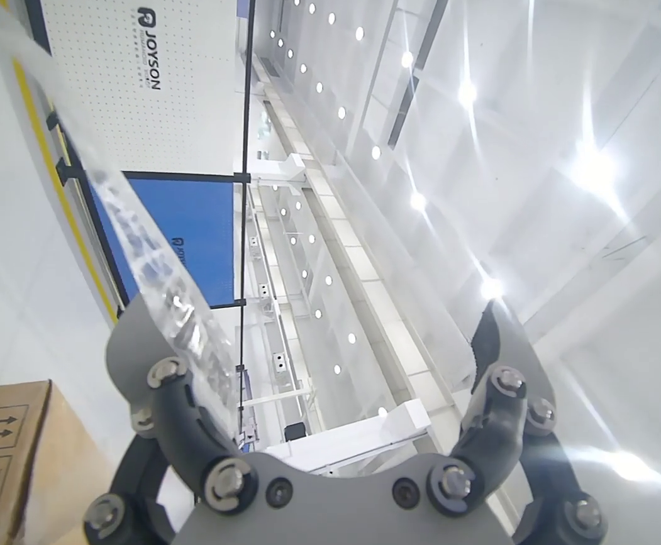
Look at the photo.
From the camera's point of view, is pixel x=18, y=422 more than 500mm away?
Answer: No
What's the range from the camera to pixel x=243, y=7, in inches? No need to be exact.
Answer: Its depth is about 63in.
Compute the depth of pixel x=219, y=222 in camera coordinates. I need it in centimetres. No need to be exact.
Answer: Estimated at 248cm.
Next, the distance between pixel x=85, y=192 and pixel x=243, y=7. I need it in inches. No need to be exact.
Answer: Straight line: 60in.
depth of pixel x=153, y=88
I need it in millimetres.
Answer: 1742mm, roughly.
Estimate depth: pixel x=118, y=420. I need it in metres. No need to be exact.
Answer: It's 2.54m away.
